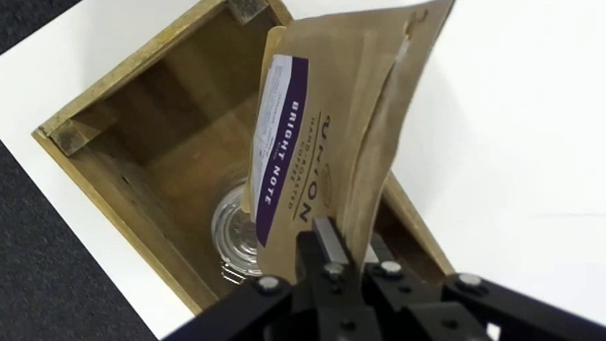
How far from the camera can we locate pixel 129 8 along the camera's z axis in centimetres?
46.2

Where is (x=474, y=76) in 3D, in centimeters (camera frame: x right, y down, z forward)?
(18.6, -10.2, 53.9)

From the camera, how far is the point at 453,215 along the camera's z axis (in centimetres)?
58.4

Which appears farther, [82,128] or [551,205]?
[551,205]

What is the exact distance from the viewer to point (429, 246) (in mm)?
434

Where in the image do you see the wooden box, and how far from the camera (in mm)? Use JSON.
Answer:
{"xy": [117, 223], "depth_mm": 378}

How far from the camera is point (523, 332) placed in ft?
0.365

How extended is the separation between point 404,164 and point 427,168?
2.7 centimetres

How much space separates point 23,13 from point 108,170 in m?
0.987

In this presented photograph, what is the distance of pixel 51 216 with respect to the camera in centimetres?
128.7

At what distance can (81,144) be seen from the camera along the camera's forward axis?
0.357 meters

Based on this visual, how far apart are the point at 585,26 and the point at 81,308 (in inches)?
56.64

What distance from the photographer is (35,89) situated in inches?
18.40

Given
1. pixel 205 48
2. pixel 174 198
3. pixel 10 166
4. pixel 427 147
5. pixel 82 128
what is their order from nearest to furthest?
1. pixel 82 128
2. pixel 205 48
3. pixel 174 198
4. pixel 427 147
5. pixel 10 166

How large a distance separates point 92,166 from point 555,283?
580mm

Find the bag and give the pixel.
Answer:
(346,78)

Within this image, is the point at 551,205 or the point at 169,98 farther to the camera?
the point at 551,205

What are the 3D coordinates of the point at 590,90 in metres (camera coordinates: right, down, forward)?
(0.317, -0.088, 0.565)

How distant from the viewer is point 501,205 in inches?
23.20
